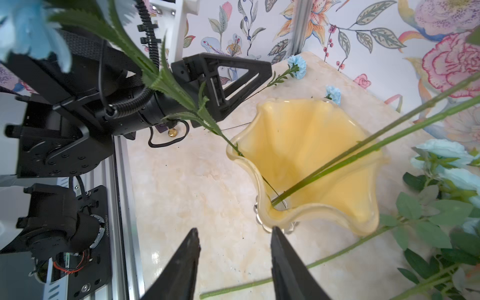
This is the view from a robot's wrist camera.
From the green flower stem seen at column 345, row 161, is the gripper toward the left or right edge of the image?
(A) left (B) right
A
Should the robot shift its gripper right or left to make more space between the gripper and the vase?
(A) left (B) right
A
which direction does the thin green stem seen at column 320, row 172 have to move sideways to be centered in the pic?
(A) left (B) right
A
